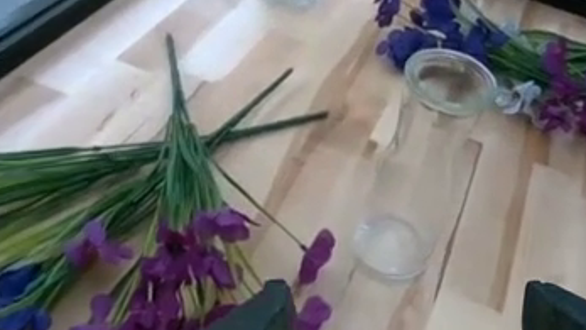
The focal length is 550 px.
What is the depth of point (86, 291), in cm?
31.0
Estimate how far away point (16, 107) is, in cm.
39.5
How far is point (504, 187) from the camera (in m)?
0.428
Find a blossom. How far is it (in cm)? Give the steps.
Position in the image: (318, 253)
Edge pixels: (299, 278), (332, 233)
Span in pixels = sqrt((332 - 299)^2 + (278 - 233)^2) = 56 px
Real span: about 3.4 cm
Depth = focal length * real span / span in pixels = 550 * 3.4 / 56 = 33.4 cm
